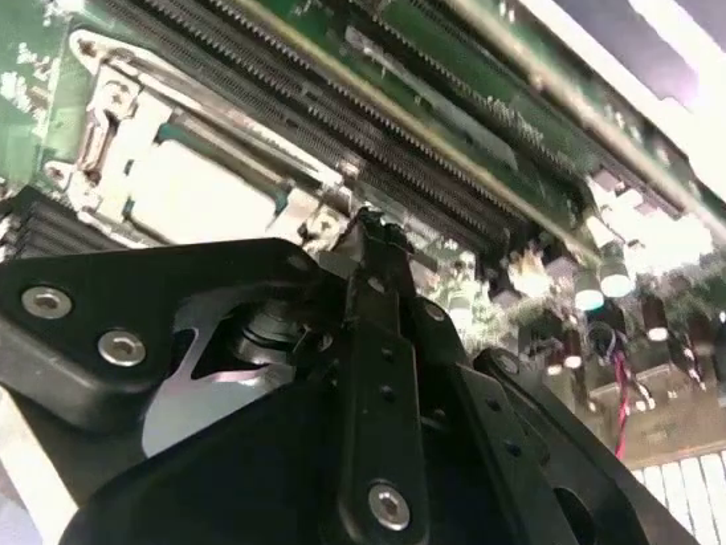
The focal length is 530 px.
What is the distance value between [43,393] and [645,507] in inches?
3.67

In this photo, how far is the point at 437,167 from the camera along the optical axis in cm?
14.5

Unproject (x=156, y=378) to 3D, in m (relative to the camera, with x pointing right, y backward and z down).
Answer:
(-0.027, -0.068, 0.014)

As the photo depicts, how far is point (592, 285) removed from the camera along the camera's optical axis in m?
0.162

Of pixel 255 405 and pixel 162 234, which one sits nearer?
pixel 255 405

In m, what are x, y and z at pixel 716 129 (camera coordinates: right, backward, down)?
(0.035, -0.054, -0.014)

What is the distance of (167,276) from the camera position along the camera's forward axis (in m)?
0.086

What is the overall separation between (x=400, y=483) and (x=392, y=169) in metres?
0.101

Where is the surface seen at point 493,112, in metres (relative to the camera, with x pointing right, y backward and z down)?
(0.032, -0.132, -0.040)

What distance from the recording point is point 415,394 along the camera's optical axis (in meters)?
0.085

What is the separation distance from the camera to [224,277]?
9.4 centimetres

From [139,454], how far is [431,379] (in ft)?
0.182

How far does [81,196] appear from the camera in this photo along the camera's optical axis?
0.174 m

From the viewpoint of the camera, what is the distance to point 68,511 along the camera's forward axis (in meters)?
0.060

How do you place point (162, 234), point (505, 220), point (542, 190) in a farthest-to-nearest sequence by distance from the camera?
point (162, 234) → point (505, 220) → point (542, 190)

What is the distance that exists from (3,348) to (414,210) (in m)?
0.115

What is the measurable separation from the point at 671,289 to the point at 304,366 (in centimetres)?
12.2

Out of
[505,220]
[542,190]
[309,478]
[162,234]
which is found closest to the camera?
[309,478]

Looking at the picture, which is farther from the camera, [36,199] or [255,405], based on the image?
[36,199]

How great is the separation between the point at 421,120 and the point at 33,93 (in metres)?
0.123

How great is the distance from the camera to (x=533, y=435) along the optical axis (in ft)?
0.330

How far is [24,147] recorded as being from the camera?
169mm
